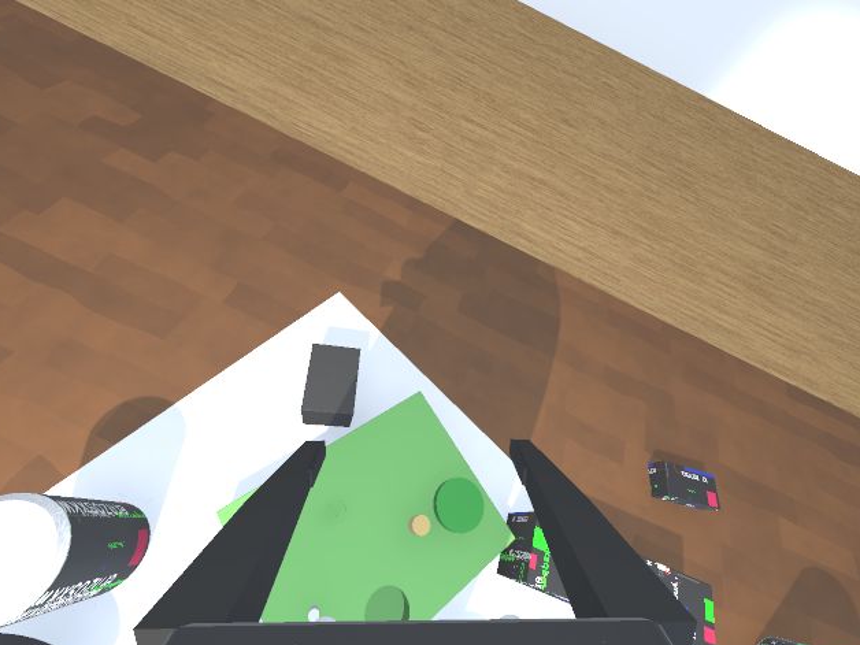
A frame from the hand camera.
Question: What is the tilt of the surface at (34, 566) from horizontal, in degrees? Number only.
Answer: 0

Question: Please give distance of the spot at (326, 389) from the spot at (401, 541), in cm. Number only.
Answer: 14.9

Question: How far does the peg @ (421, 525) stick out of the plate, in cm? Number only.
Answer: 1.8

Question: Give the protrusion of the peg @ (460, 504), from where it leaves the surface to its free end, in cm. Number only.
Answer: 1.1

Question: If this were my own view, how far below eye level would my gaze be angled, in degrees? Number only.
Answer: 57

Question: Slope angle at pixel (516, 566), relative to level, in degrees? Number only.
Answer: 90

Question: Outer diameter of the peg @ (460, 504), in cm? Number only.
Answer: 4.6

